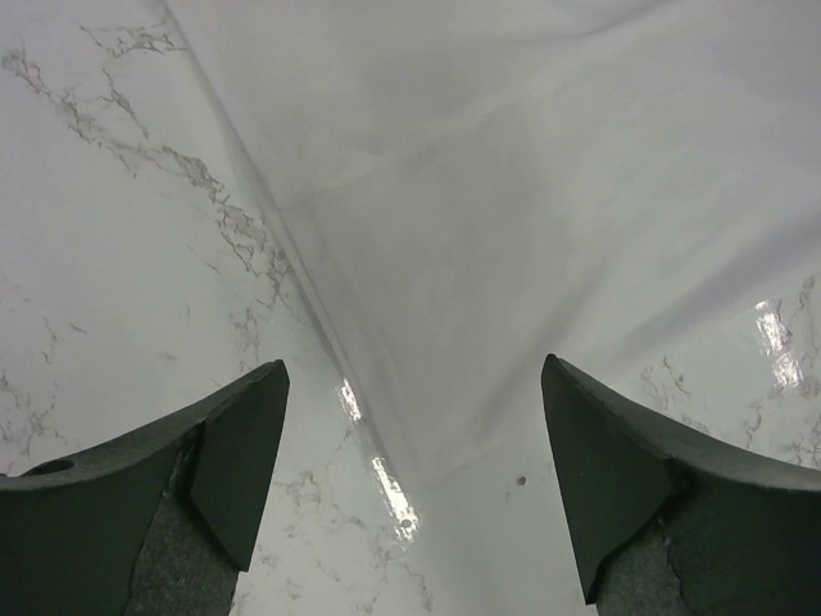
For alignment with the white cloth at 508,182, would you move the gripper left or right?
Right.

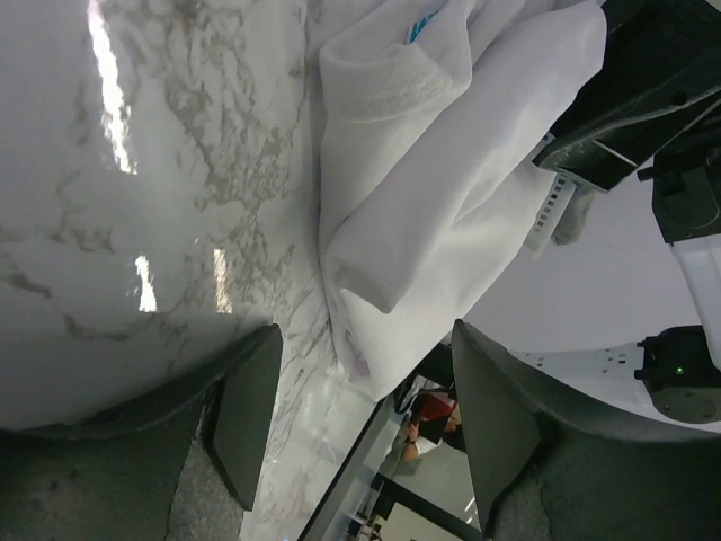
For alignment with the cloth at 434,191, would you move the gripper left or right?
Right.

